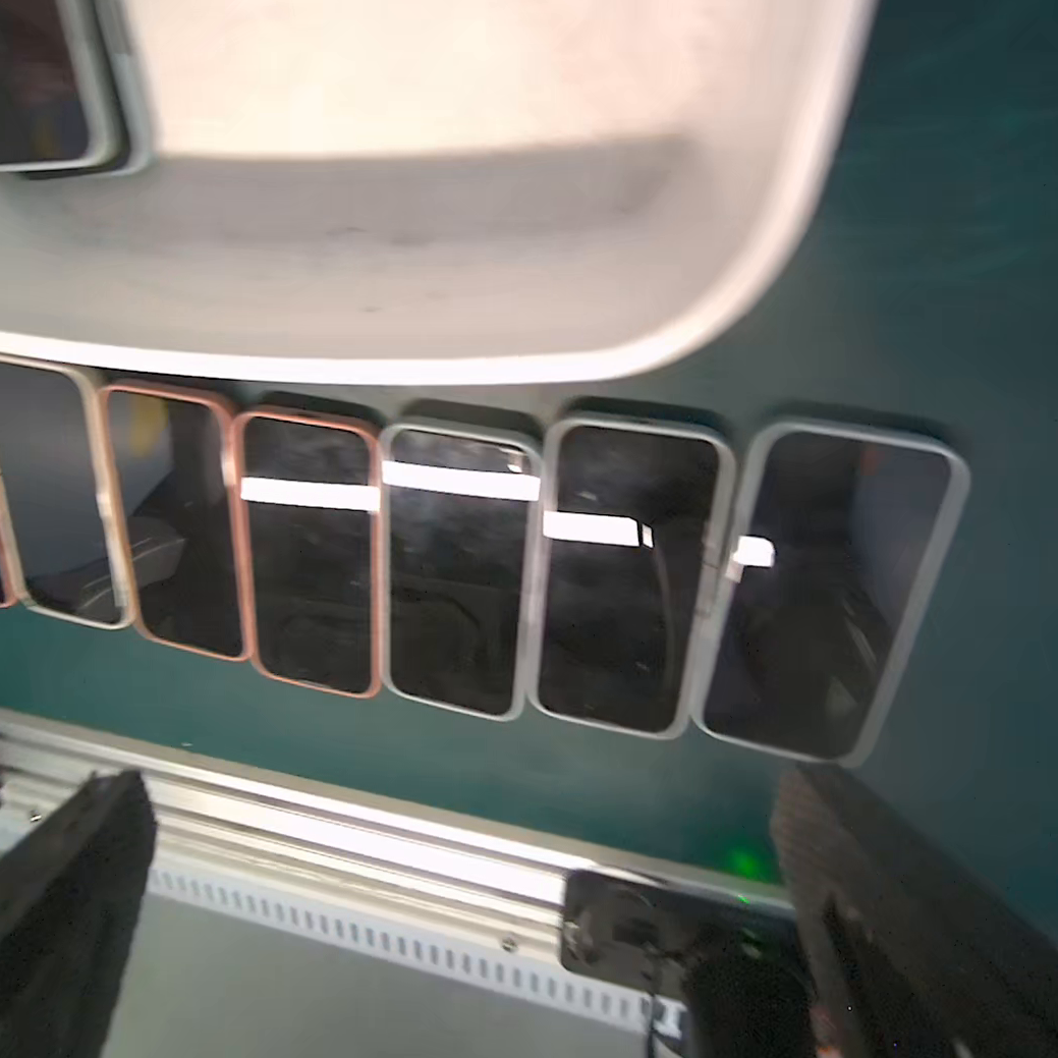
Longest visible extent of the phone near (307, 490)? Roughly is fine. Answer: about 0.15 m
